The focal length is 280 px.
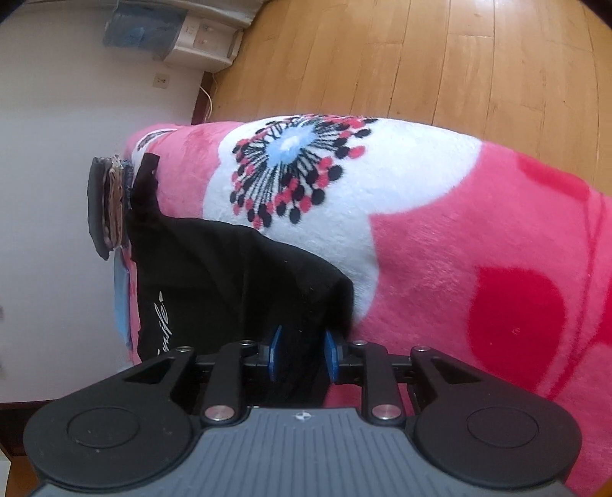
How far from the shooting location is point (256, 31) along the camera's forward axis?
1.084m

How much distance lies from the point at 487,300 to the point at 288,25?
132.6 cm

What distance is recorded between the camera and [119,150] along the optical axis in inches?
50.24

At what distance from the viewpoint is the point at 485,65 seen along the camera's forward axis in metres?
0.425

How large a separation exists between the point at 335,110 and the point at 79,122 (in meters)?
1.362

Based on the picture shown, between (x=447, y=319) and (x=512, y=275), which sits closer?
(x=512, y=275)

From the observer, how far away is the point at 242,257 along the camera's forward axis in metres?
0.208

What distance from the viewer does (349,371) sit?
8.8cm

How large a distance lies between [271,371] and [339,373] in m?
0.022

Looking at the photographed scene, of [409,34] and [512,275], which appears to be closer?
[512,275]

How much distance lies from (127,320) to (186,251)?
668mm

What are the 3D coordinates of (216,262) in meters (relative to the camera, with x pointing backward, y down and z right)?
(-0.242, 0.002, -0.077)

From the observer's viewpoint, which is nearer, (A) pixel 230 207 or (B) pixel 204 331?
(A) pixel 230 207

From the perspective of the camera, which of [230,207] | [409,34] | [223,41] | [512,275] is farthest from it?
[223,41]

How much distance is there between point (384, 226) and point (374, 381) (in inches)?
3.25

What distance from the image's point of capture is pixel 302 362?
14.1cm

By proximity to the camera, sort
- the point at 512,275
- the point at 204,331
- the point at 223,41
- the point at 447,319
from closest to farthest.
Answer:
the point at 512,275
the point at 447,319
the point at 204,331
the point at 223,41

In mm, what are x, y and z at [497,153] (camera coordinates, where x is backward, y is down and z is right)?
(-109, -53, 96)

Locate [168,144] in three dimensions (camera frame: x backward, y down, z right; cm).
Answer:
(-40.2, -19.1, -22.4)

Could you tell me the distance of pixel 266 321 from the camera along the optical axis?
0.592ft

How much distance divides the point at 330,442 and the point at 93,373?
2313mm

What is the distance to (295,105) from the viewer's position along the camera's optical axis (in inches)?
35.36

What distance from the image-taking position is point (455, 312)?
0.108m
